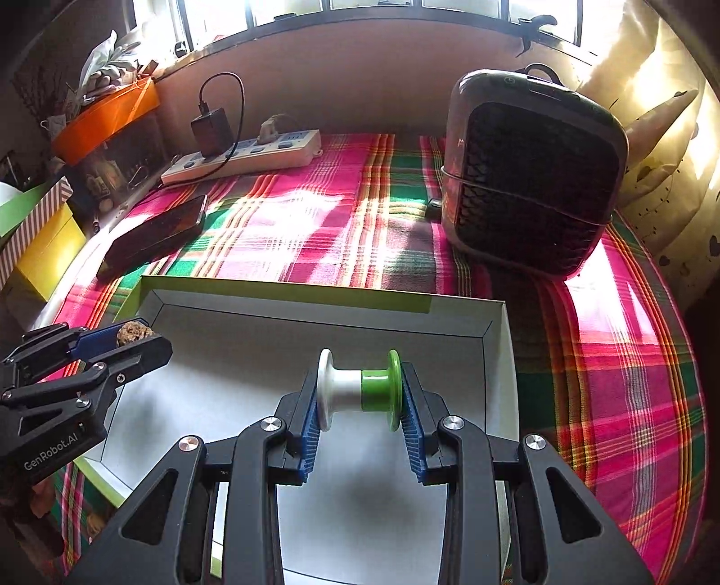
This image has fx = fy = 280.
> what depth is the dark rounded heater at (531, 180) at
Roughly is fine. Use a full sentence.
The image puts the dark rounded heater at (531, 180) at a depth of 121 mm.
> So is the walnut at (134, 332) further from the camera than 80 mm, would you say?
Yes
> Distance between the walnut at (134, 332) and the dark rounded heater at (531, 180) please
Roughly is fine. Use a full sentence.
The direct distance between the walnut at (134, 332) and the dark rounded heater at (531, 180) works out to 244 mm.
